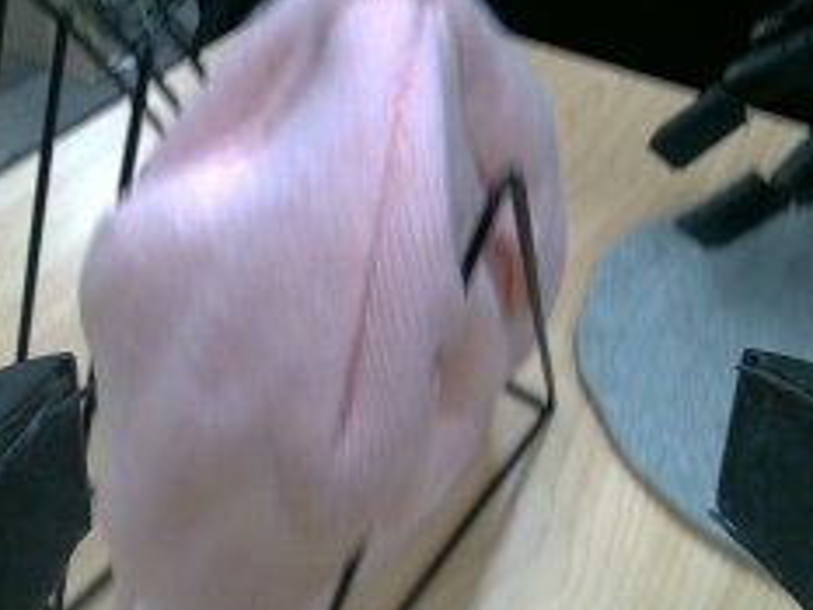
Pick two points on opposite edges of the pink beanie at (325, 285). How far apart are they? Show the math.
Physical size ≈ 16.9 cm
Edges: (115, 587), (502, 33)
Size in the image = sqrt((502 - 115)^2 + (587 - 33)^2) = 676 px
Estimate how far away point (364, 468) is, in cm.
13.9
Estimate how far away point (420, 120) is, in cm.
12.2
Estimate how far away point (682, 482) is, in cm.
29.2
